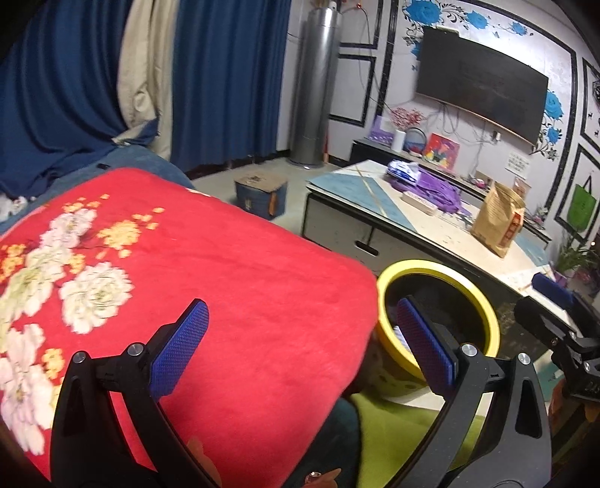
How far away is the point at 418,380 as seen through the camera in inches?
10.95

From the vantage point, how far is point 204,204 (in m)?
0.378

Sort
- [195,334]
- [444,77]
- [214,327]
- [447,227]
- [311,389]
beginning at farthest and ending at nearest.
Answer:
[444,77]
[447,227]
[214,327]
[311,389]
[195,334]

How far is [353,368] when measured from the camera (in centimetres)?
20.5

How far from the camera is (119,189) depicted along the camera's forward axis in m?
0.397

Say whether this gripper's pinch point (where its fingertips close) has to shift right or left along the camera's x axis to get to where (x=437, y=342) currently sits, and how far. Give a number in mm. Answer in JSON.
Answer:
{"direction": "right", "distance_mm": 52}

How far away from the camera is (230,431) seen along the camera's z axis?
0.123 metres

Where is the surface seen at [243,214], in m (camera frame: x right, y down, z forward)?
(-0.093, -0.041, 0.376)

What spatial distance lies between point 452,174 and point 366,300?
6.245 feet

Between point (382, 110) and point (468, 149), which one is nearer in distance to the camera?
point (468, 149)

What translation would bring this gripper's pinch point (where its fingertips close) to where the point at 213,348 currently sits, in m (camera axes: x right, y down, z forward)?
(-0.077, 0.063, 0.049)

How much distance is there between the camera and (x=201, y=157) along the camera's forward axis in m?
1.777

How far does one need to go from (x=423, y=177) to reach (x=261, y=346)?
1137 mm

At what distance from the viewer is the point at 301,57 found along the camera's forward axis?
1.852m

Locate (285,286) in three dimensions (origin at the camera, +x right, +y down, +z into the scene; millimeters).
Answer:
(-16, 53, 257)

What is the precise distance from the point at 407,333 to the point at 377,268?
0.826 m

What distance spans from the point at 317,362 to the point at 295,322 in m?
0.047

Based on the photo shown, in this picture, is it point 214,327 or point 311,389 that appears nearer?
point 311,389

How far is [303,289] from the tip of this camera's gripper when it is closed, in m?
0.127

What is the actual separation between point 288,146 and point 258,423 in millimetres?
2656

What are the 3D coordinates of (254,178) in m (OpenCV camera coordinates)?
(-0.283, -0.373, 1.386)

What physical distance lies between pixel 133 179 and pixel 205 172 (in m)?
1.657

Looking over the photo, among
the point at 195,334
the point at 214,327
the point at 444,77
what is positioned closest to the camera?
the point at 195,334

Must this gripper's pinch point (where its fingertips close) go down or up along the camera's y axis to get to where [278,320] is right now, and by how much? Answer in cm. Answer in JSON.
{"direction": "down", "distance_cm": 4.5}

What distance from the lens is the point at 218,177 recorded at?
1941 mm

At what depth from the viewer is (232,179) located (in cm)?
193.5

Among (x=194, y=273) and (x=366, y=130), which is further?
(x=366, y=130)
